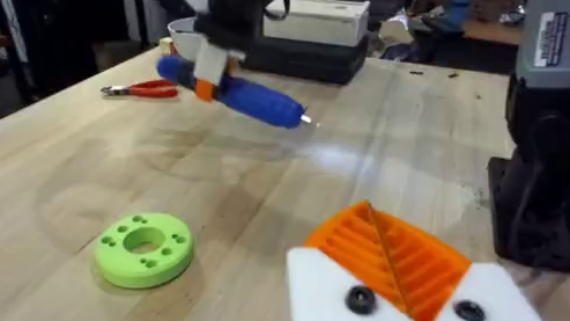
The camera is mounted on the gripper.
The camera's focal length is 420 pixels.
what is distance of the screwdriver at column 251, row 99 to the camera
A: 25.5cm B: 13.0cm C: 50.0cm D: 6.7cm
C: 50.0cm
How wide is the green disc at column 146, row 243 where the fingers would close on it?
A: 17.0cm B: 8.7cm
B: 8.7cm
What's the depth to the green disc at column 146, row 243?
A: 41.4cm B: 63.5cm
A: 41.4cm
